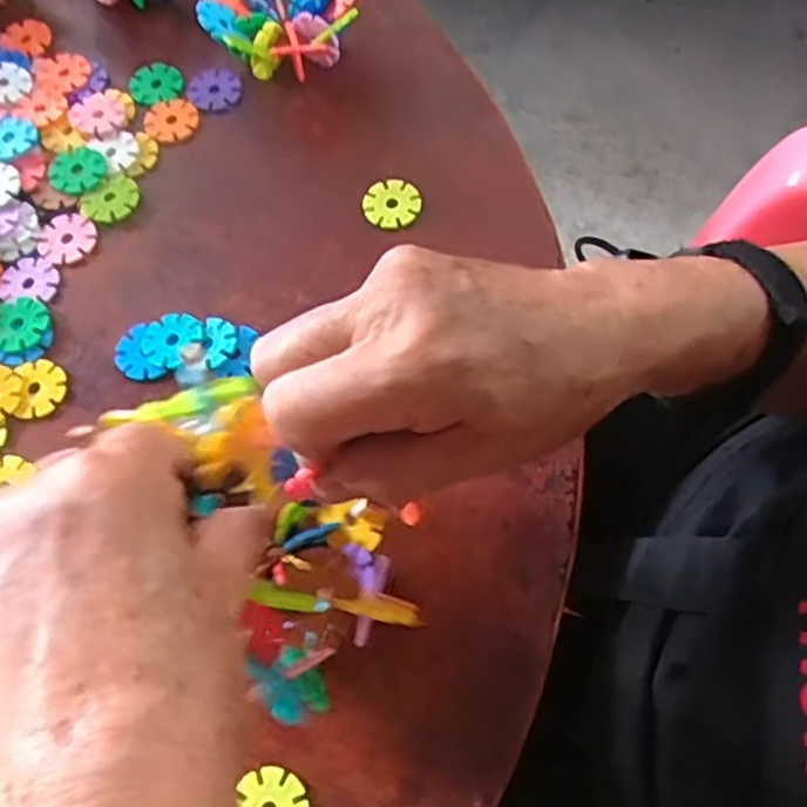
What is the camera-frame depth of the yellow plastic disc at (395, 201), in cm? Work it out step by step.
Edge pixels: (361, 204), (423, 204)
Real span parallel to the image plane ≈ 3.4 cm
Span in the image = 423 − 361 = 62 px
Focal length ≈ 750 px
Distance = focal length × real span ÷ span in the image = 750 × 3.4 ÷ 62 = 41.1 cm
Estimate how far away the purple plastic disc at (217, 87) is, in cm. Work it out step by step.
Edge pixels: (186, 90), (242, 90)
Real span parallel to the image plane ≈ 3.4 cm
Span in the image = 242 − 186 = 56 px
Distance = focal length × real span ÷ span in the image = 750 × 3.4 ÷ 56 = 45.5 cm
